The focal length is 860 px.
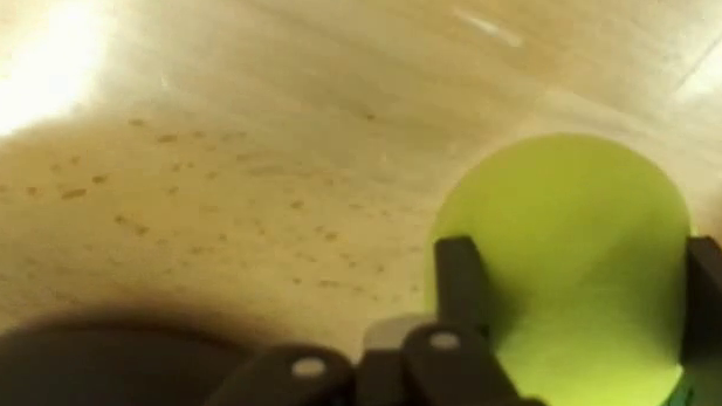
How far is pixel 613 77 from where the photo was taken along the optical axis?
19.8 centimetres

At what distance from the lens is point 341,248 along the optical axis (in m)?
0.23

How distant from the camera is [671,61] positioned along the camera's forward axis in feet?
0.64

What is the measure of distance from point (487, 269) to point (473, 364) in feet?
0.14

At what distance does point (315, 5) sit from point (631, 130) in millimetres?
81

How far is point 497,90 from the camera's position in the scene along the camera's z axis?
20.0 centimetres

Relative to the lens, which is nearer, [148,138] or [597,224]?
[597,224]

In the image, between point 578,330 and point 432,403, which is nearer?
point 432,403

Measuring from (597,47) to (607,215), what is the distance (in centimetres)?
5.7

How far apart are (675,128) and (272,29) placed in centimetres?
9.8

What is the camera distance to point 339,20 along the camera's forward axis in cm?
19.0

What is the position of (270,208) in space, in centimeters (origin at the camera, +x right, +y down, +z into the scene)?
(-2.3, 0.2, 22.4)

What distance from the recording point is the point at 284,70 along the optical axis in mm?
198

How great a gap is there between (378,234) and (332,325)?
3.8 cm

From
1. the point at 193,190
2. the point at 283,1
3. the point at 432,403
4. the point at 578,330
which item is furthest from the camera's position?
the point at 193,190

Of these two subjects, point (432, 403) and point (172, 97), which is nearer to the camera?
point (432, 403)

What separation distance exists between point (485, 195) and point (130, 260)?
11.4cm

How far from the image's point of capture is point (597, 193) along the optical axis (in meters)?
0.15

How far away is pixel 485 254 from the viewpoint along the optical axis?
0.15 metres

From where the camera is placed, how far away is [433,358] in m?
0.12

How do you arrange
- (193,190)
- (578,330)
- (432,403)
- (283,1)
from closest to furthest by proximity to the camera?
1. (432,403)
2. (578,330)
3. (283,1)
4. (193,190)

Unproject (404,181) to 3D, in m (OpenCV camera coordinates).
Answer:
(0.011, -0.005, 0.218)

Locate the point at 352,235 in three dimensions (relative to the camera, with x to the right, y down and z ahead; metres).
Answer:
(-0.002, 0.009, 0.230)
